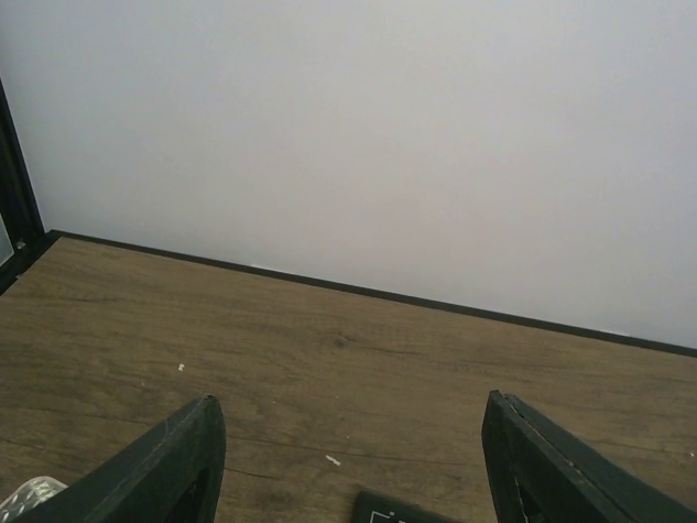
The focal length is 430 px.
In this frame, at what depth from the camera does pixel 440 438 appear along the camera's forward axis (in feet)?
1.461

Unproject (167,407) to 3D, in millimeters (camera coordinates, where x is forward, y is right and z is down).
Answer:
(412, -173, 140)

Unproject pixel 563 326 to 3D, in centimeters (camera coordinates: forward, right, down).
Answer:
(65.0, 32.7, 9.9)

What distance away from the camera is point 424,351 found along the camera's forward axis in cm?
53.6

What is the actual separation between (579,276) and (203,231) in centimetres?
52.6

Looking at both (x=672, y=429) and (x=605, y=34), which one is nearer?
(x=605, y=34)

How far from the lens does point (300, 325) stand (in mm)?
529

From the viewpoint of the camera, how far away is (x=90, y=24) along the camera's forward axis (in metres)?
0.433

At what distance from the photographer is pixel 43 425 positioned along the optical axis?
375mm

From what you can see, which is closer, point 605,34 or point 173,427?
point 173,427

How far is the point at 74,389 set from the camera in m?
0.406

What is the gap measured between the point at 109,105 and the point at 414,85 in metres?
0.339

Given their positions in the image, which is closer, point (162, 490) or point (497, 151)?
point (162, 490)

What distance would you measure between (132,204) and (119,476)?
570mm

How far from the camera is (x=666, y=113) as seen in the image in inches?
18.08

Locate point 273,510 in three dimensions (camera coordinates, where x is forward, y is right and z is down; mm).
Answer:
(360, -63, 210)

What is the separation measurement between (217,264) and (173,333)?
0.134m

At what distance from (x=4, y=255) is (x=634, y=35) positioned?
778 mm

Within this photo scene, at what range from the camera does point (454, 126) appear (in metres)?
0.479

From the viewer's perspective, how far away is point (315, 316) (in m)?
0.545

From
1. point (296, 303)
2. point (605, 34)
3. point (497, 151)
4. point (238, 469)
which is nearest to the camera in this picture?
point (238, 469)

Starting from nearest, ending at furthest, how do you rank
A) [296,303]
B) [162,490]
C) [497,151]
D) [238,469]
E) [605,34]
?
[162,490], [238,469], [605,34], [497,151], [296,303]

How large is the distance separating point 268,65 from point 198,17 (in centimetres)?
7.8
